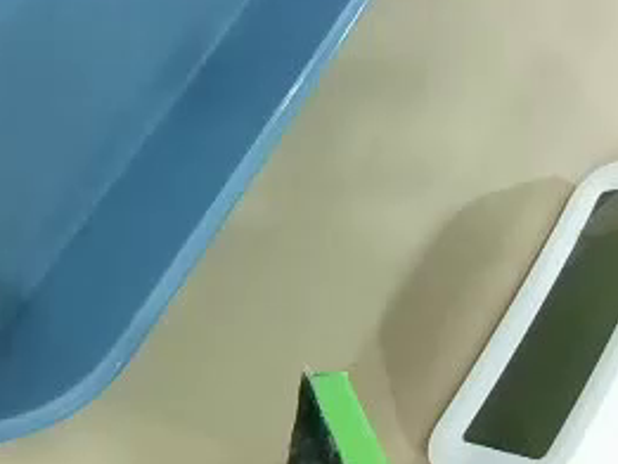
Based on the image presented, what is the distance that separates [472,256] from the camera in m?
0.30

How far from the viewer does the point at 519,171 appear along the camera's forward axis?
315 millimetres

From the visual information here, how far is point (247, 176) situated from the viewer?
0.16m

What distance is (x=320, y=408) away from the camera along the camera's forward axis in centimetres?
12.8

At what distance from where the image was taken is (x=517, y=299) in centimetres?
30.9

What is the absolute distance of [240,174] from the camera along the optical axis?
16.3cm

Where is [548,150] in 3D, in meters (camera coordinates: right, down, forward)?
(0.092, -0.029, 0.321)

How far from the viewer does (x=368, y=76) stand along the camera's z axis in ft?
0.94

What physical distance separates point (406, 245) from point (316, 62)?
0.13 m

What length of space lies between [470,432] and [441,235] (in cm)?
6.8

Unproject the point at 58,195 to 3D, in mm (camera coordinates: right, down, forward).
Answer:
(-69, -10, 231)

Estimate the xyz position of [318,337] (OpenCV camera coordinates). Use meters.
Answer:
(0.004, 0.034, 0.275)

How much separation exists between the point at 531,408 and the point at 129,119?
15.3cm

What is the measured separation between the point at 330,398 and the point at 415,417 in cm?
16.8

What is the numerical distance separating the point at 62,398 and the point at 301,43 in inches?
3.68

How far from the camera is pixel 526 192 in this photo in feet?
1.03

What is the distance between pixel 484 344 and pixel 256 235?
97mm

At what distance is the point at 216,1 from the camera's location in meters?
0.26
